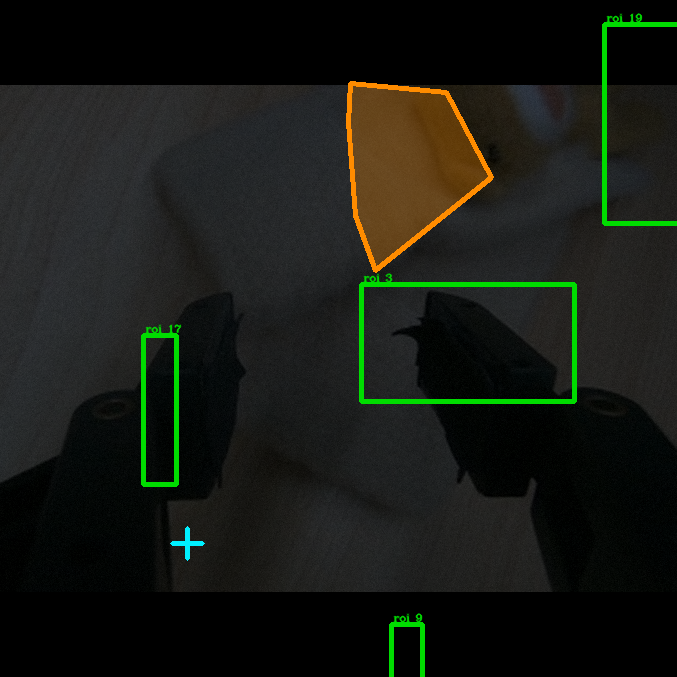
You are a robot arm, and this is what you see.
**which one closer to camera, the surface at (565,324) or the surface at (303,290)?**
It's the surface at (303,290).

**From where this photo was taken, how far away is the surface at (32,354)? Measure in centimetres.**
I'd estimate 12.2 cm.

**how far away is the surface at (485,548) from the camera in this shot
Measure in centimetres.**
About 14.8 cm.

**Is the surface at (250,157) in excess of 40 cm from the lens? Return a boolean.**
False

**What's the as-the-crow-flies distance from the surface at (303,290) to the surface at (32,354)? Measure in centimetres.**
About 7.9 cm, straight-line.

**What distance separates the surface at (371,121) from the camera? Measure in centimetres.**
I'd say 15.7 cm.

